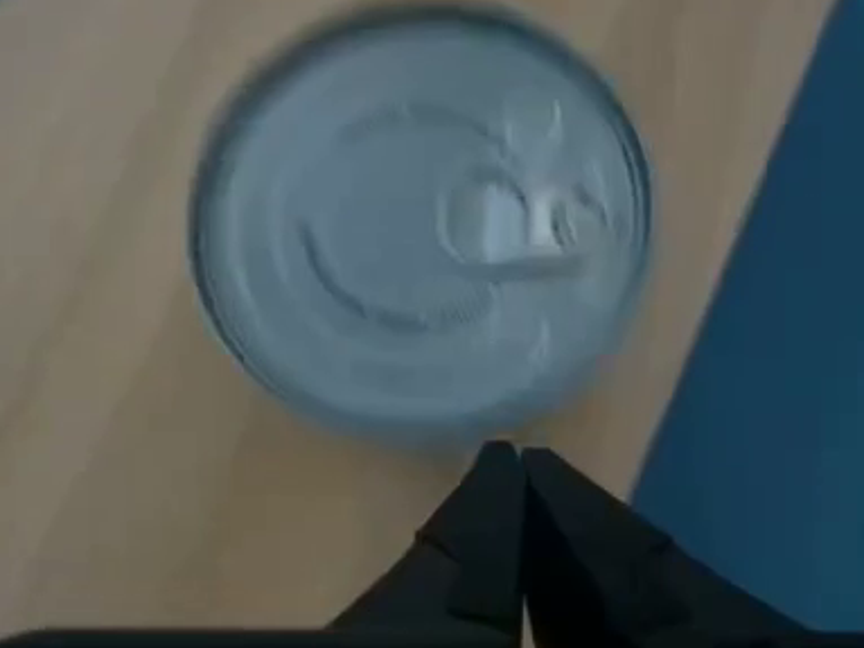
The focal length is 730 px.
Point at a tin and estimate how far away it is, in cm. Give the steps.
Location: (420, 215)
Endpoints: (190, 223), (648, 223)
Span in the image = 648 - 190 = 458 px
Physical span ~ 8.5 cm
Depth = focal length * physical span / span in the image = 730 * 8.5 / 458 = 13.5 cm
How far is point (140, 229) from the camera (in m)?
0.168
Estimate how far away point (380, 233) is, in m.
0.134
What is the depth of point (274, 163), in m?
0.138
